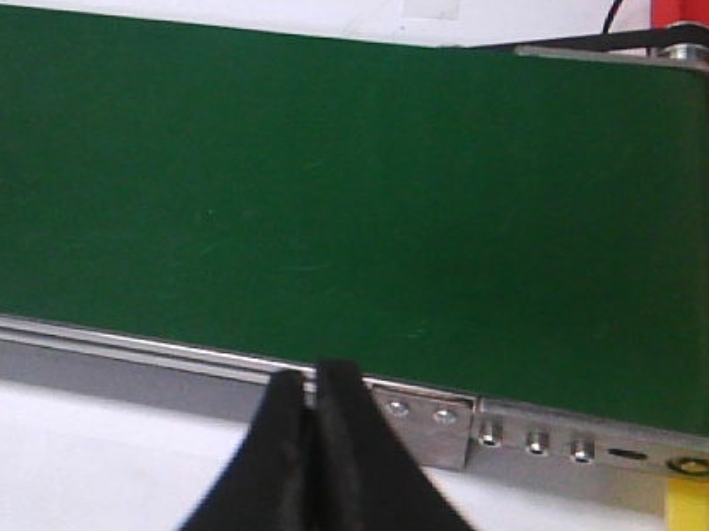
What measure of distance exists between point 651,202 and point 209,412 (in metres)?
0.19

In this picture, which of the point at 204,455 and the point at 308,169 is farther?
the point at 204,455

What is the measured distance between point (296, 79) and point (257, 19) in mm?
132

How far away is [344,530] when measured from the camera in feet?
0.25

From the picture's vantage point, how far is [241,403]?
1.144ft

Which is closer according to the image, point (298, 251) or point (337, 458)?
point (337, 458)

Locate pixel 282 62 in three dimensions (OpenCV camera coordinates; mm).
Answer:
(-30, -84, 344)

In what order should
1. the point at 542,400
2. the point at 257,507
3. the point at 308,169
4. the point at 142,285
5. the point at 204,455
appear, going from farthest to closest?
the point at 204,455, the point at 308,169, the point at 142,285, the point at 542,400, the point at 257,507

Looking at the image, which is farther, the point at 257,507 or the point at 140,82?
the point at 140,82

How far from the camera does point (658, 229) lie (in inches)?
11.77

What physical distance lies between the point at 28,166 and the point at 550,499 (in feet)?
0.78

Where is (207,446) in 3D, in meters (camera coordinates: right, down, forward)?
(-0.059, 0.072, 0.342)

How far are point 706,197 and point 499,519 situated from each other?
0.14m

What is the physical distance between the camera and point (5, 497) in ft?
1.10

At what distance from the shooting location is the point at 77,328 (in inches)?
11.46

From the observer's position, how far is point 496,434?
27.6 centimetres

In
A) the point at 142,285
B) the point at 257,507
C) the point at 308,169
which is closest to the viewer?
the point at 257,507

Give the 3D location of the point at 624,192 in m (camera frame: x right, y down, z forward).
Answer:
(0.096, -0.027, 0.307)

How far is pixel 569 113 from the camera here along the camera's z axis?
32.4cm

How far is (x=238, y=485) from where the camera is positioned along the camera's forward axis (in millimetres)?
84

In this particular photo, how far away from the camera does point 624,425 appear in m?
0.27

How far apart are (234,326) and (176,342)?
2.0cm

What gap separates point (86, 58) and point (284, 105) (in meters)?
0.09
